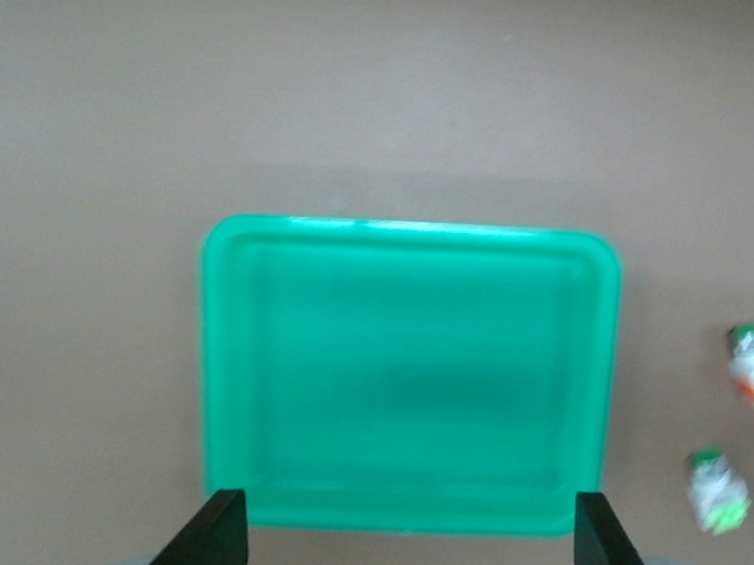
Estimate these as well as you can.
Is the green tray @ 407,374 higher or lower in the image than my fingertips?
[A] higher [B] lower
A
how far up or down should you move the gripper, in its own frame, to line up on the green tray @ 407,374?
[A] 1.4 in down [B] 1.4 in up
A
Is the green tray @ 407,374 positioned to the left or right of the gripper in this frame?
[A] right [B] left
B
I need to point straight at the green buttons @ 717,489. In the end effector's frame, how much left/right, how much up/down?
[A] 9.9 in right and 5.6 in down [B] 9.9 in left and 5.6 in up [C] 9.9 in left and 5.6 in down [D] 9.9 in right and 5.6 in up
A
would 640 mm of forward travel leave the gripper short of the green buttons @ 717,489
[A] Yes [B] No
B
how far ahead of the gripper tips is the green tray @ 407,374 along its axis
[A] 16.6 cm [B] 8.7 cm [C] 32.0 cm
C
